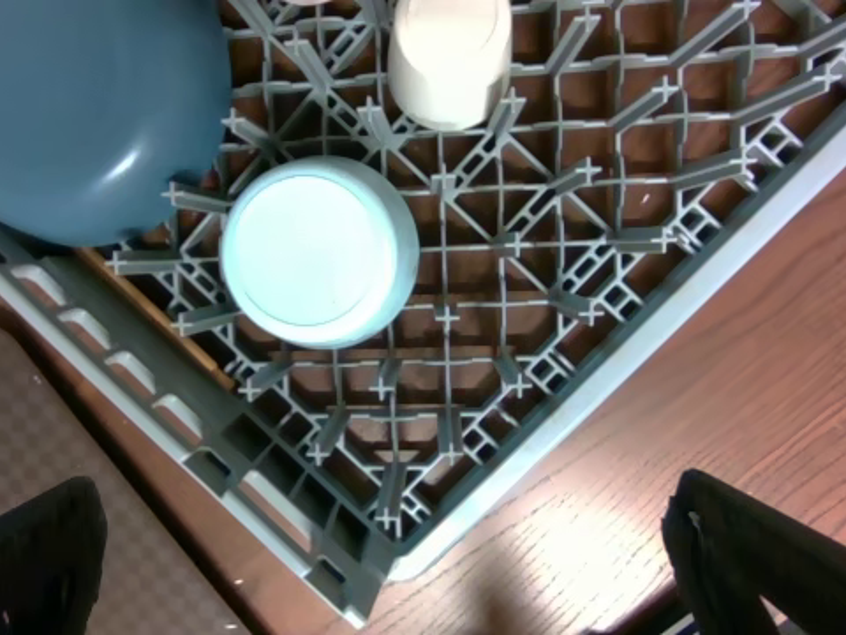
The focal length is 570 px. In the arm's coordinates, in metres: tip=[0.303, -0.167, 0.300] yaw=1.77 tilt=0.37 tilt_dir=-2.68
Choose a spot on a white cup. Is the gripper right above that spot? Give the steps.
White cup: at (448, 50)
Where the gripper would land: (421, 335)
Error right in the picture ≈ 0.013 m
Error up in the picture ≈ 0.152 m
Picture right, in the arm's axes = (cos(yaw), sin(yaw)) = (cos(1.77), sin(1.77)) = (-0.198, 0.980)
Picture up, in the arm's axes = (-sin(yaw), cos(yaw)) = (-0.980, -0.198)
Move = error right × picture right + error up × picture up = 0.013 × (-0.198, 0.980) + 0.152 × (-0.980, -0.198) = (-0.152, -0.017) m
New position = tip + move = (0.303, -0.167) + (-0.152, -0.017) = (0.151, -0.184) m
Distance to move = √((-0.152)² + (-0.017)²) = 0.153 m
Lined up (within 0.02 m)? 0.153 ≥ 0.02, so no
